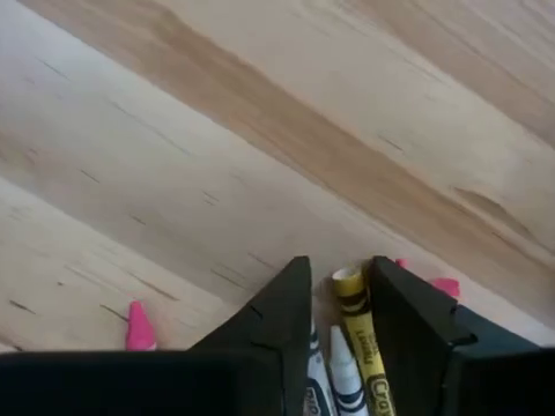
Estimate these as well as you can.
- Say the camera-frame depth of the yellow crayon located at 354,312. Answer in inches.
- The z-distance from the camera to the yellow crayon located at 354,312 is 4.1 inches.
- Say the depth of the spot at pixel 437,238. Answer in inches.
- The z-distance from the camera to the spot at pixel 437,238 is 4.2 inches.
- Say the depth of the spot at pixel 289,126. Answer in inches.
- The z-distance from the camera to the spot at pixel 289,126 is 4.0 inches.
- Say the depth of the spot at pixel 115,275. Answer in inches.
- The z-distance from the camera to the spot at pixel 115,275 is 4.5 inches.
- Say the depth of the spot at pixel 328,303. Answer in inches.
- The z-distance from the camera to the spot at pixel 328,303 is 4.4 inches.
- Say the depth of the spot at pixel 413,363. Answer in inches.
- The z-distance from the camera to the spot at pixel 413,363 is 2.8 inches.
